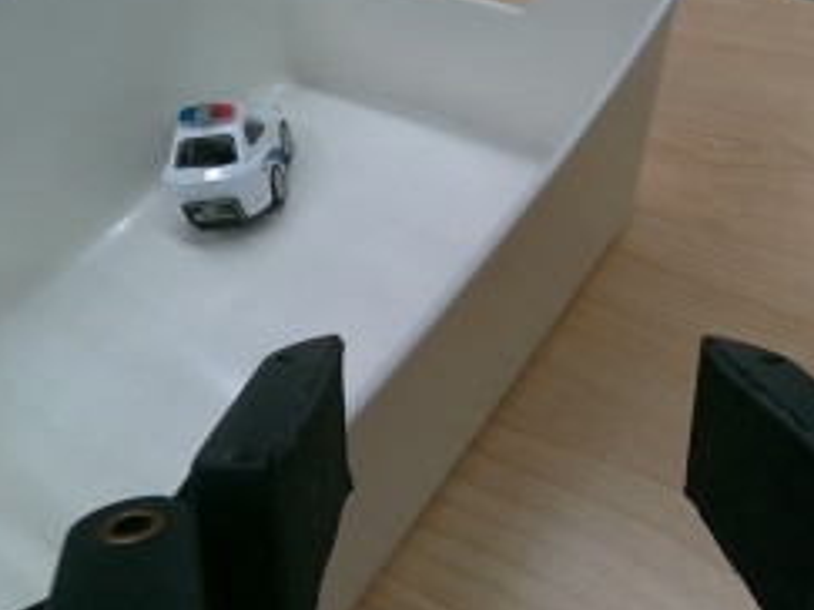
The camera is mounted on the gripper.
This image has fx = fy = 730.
The real width of the white toy police car is roughly 45 millimeters.
In camera coordinates, the white plastic bin has a depth of 271 millimeters.
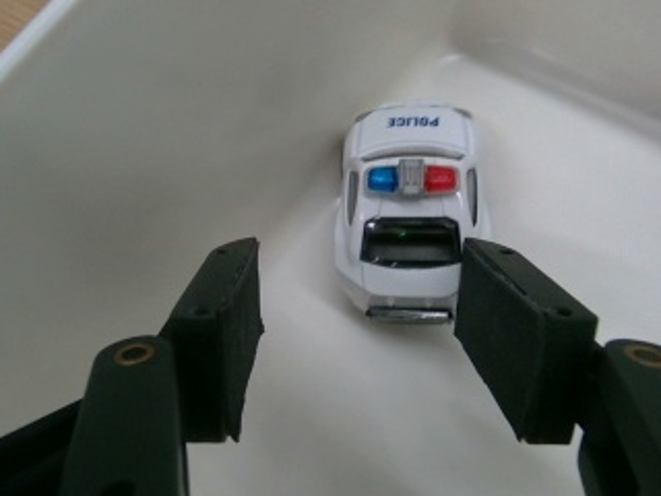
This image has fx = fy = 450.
In camera coordinates, the white bin has a depth of 87 millimeters.
